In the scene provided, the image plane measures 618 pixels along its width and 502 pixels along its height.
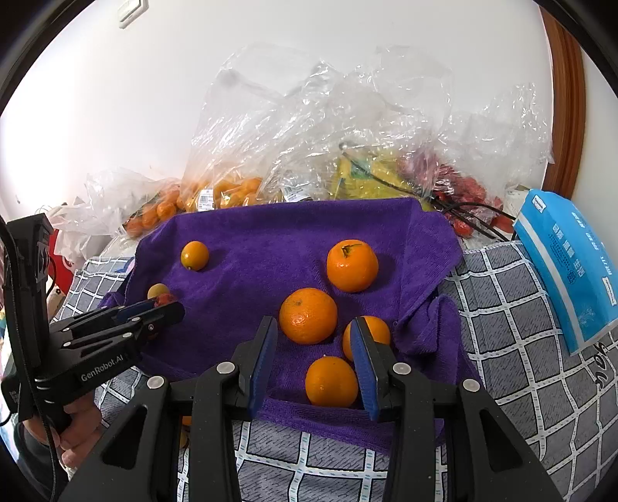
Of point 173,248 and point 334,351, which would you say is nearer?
point 334,351

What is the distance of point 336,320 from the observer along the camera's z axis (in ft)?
0.534

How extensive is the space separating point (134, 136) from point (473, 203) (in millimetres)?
634

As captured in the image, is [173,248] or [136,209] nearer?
[173,248]

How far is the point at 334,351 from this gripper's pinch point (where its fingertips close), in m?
0.043

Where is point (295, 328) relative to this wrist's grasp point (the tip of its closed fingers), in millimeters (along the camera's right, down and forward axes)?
(-14, 8, 30)

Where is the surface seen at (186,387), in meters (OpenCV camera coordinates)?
(-0.043, 0.043, 0.065)

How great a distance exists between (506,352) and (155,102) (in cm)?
62.6

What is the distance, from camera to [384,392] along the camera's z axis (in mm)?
67

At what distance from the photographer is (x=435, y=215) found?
206 mm

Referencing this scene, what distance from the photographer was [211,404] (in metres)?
0.055

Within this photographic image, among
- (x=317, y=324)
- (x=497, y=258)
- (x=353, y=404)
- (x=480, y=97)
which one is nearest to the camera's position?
(x=353, y=404)

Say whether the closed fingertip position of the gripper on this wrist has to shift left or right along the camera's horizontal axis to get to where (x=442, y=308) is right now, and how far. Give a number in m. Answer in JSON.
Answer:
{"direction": "right", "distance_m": 0.082}

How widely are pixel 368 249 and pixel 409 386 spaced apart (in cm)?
13.1

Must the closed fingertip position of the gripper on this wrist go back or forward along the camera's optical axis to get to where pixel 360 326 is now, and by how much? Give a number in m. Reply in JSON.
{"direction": "back", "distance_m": 0.027}

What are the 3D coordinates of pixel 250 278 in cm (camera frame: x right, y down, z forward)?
(-6.3, 1.6, 23.2)

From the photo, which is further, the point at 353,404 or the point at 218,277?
the point at 218,277

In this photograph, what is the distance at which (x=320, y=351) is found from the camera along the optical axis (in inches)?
6.42

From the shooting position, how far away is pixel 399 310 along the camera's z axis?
6.36 inches

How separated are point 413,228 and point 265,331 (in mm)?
165

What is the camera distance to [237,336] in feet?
0.607

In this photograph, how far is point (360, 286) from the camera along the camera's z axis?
18.4 cm

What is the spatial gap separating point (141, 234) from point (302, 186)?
33.8 cm

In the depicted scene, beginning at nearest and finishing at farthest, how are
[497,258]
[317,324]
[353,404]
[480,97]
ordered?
[353,404] < [317,324] < [497,258] < [480,97]

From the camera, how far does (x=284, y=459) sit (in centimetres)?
11.3

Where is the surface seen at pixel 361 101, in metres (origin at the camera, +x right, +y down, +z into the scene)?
(0.049, -0.168, 0.203)

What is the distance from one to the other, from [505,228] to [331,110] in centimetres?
25.2
